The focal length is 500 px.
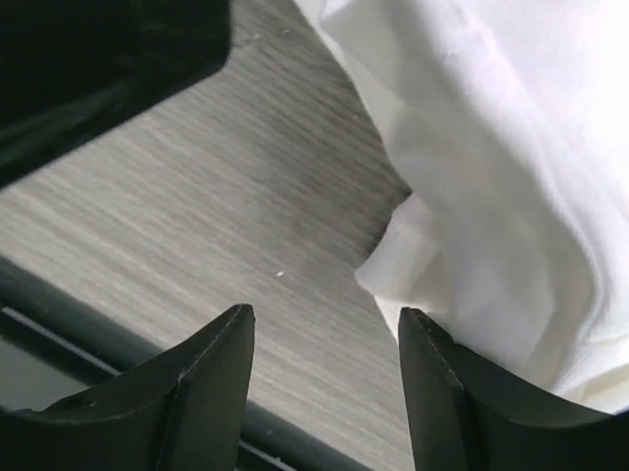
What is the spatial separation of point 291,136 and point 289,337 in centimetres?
7.3

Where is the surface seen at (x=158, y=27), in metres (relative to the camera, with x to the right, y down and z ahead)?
(-0.013, -0.018, 0.044)

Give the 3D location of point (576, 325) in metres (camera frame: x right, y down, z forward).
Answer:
(0.048, 0.016, 0.088)

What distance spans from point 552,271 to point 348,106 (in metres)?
0.076

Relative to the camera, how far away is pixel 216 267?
0.568ft

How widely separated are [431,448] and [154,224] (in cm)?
11.6

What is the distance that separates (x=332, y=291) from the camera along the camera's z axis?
0.168 metres

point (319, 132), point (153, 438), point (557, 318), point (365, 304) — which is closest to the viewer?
point (153, 438)

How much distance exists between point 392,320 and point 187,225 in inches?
2.95

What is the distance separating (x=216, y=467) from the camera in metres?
0.105

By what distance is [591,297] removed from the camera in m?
0.083

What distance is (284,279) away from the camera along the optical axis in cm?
17.0

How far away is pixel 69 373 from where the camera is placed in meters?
0.210

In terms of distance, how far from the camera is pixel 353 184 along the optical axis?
0.152 m

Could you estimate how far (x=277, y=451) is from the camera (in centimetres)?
21.3

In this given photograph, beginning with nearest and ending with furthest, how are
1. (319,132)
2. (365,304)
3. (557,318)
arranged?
(557,318)
(319,132)
(365,304)

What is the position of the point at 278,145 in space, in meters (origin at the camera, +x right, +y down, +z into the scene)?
(-0.011, -0.027, 0.151)

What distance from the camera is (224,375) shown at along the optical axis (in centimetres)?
11.1

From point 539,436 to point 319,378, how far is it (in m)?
0.143

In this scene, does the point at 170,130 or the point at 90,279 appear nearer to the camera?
the point at 170,130

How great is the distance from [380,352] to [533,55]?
0.111 meters

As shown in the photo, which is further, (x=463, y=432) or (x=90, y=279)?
(x=90, y=279)

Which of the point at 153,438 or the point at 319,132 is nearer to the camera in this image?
the point at 153,438
